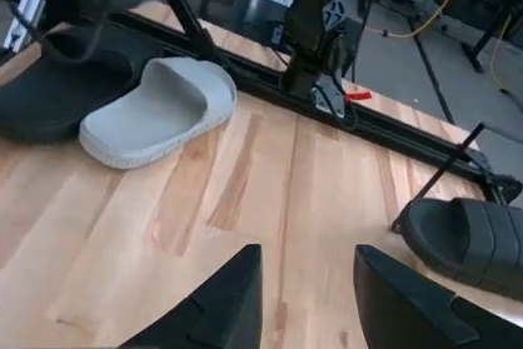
<question>If the screen darkens row by row starting at the bottom, which of the light grey slide @ (179, 104) or the dark slide @ (469, 235) goes dark first?</question>
<answer>the dark slide</answer>
<question>In the camera's view, should the gripper head left or right to get from the dark slide @ (469, 235) to the light grey slide @ (179, 104)?</question>
<answer>left</answer>
<question>After rotating the image 180 degrees, would the dark slide @ (469, 235) be shown higher than the light grey slide @ (179, 104)?</question>
<answer>yes</answer>
<question>In a photo editor, should I drag the light grey slide @ (179, 104) right or left to bring it horizontally closer to the dark slide @ (469, 235)?</question>
<answer>right</answer>
